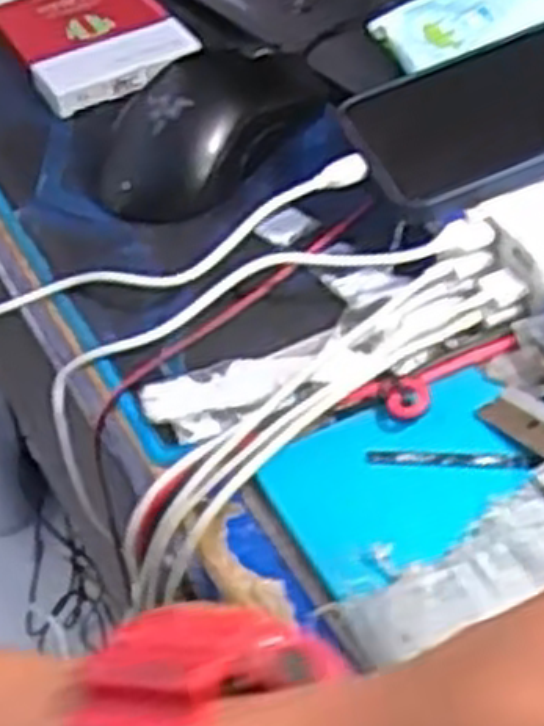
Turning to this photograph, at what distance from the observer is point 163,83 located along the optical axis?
535 mm

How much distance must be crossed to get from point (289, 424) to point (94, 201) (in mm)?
181

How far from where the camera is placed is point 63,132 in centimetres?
58.0

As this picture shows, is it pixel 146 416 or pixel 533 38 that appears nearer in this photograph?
pixel 146 416

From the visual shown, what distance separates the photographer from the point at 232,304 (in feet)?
1.556

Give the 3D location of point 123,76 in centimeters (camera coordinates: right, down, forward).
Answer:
(-7.7, -14.8, 59.2)

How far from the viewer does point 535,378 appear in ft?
1.435

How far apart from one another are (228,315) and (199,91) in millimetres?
122

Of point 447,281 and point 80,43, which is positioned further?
point 80,43

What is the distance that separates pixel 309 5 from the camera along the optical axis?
0.609m

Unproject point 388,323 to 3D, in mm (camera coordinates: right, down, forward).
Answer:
(45, -16, 459)

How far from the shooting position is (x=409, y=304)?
0.463m

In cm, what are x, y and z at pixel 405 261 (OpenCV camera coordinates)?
(5.2, -4.1, 46.1)

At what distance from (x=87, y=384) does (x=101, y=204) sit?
103 mm

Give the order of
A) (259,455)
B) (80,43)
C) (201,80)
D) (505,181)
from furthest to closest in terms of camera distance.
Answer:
(80,43), (201,80), (505,181), (259,455)

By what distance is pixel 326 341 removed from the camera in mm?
458

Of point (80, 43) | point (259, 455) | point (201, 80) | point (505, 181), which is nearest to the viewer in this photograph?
point (259, 455)

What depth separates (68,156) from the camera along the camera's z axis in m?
0.565

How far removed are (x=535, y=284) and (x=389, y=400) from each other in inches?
2.94

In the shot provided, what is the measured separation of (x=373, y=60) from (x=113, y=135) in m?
0.134

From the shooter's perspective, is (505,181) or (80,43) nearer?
(505,181)

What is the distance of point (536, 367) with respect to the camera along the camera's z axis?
438 millimetres

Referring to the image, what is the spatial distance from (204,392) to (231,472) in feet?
0.151
